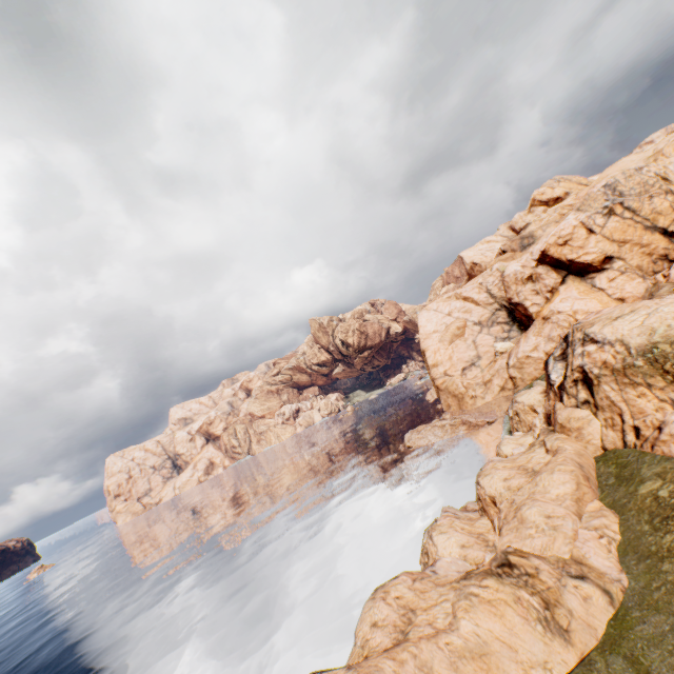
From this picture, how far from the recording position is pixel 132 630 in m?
33.6

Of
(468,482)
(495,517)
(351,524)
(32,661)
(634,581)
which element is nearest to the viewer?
(634,581)

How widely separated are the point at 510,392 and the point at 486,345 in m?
12.6

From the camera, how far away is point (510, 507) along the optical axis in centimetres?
1800

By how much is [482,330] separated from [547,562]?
55.6m

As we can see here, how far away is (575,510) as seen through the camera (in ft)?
52.7

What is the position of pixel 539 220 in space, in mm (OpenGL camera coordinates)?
(40455, 23222, -67250)

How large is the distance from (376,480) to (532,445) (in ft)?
75.1

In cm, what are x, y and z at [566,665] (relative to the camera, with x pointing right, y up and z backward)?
(735, -1053, -1082)

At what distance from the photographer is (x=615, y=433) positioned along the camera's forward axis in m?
20.3

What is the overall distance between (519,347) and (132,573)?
7160 cm

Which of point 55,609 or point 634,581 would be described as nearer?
point 634,581

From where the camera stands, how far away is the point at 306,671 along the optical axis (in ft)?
59.9

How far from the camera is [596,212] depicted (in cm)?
5094

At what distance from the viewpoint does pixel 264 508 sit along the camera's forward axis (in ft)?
180

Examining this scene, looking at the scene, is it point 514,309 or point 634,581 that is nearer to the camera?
point 634,581

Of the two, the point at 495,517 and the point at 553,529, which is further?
the point at 495,517

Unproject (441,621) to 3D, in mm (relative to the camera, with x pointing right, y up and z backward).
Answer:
(3916, -10646, -12594)

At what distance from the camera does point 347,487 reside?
45.6 metres

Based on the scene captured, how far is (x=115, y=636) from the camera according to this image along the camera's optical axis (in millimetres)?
33969

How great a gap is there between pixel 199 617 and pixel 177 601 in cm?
764

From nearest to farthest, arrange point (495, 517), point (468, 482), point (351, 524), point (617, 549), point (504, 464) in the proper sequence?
point (617, 549), point (495, 517), point (504, 464), point (468, 482), point (351, 524)

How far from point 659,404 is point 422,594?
15848 mm
